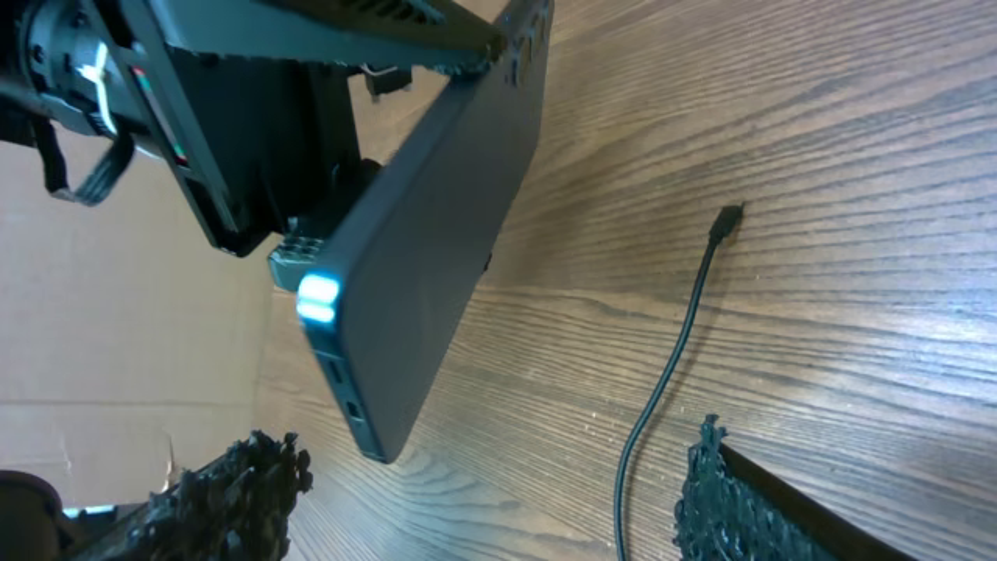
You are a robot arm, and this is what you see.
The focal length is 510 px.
What is the fingertip distance to the black plug at (728, 217)?
A. 24.3 cm
B. 16.4 cm
C. 11.1 cm
A
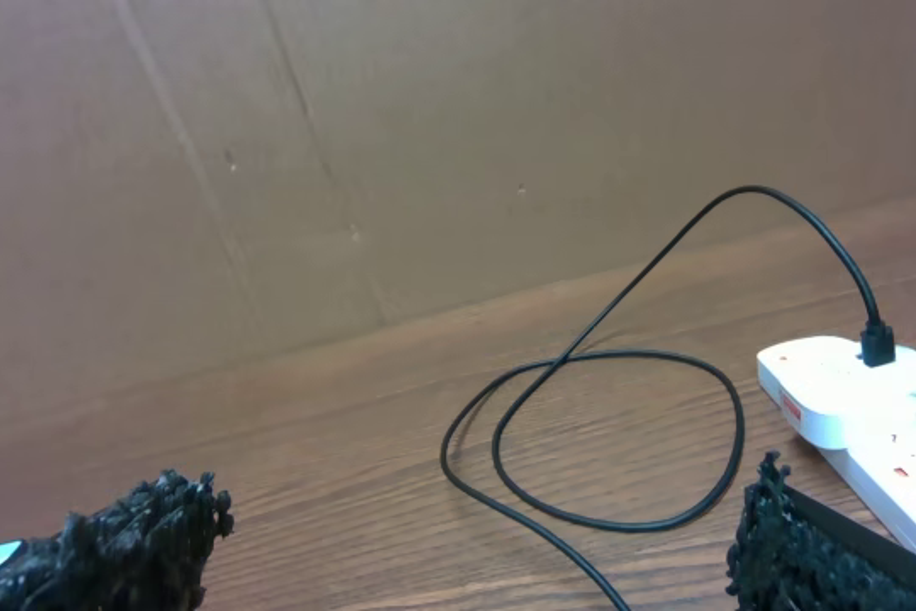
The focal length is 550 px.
What is the fingertip distance to the black plug at (879, 340)?
A. 54.1 cm
B. 31.7 cm
B
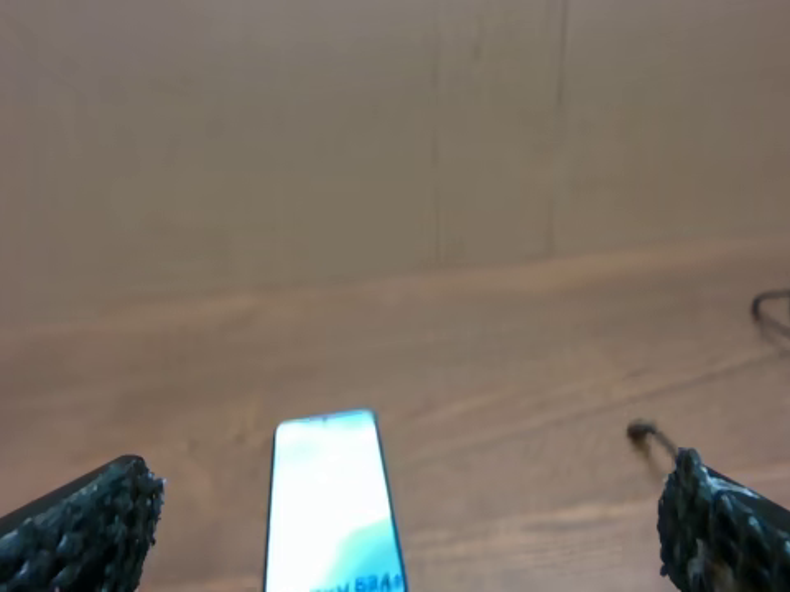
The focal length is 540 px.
What is the fingertip distance to the phone at (333, 553)?
A. 15.6 cm
B. 7.1 cm
C. 10.5 cm
D. 23.3 cm
D
